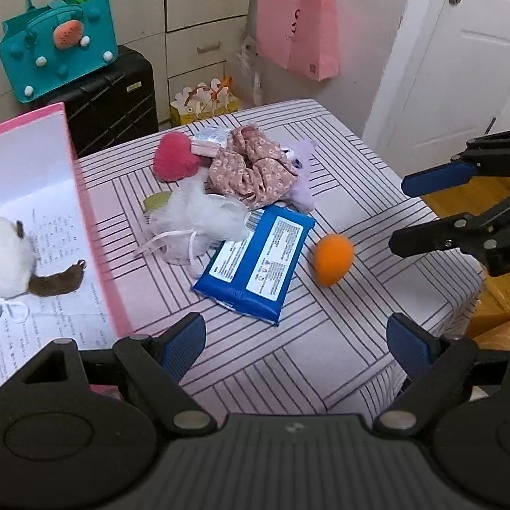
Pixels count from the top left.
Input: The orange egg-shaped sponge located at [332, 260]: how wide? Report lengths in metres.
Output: 0.049 m
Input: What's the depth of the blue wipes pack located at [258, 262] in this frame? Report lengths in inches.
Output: 13.0 in
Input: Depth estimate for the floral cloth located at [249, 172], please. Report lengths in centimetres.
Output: 35.0 cm
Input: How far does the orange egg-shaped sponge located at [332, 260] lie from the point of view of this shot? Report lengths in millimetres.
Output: 332 mm
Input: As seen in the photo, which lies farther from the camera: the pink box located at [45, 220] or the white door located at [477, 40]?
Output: the white door
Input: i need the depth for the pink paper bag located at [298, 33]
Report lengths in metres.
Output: 0.915 m
